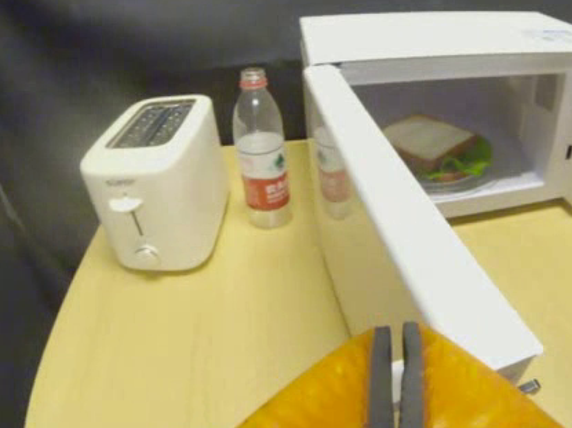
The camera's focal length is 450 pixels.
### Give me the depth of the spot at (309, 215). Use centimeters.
About 64.9 cm.

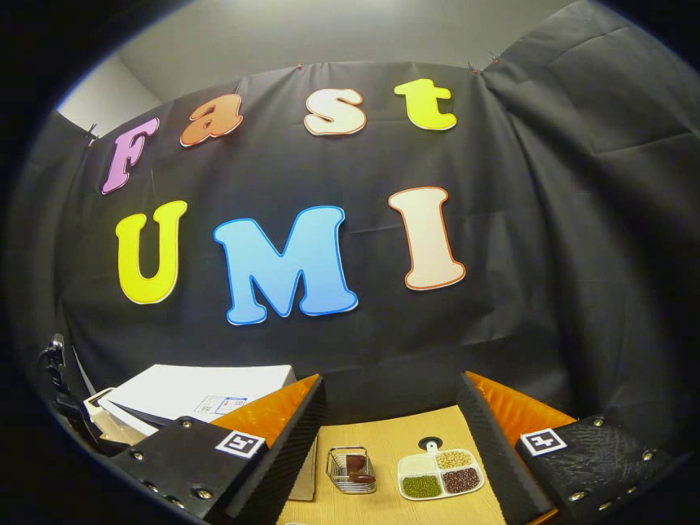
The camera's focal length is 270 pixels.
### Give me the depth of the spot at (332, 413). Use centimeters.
About 59.0 cm.

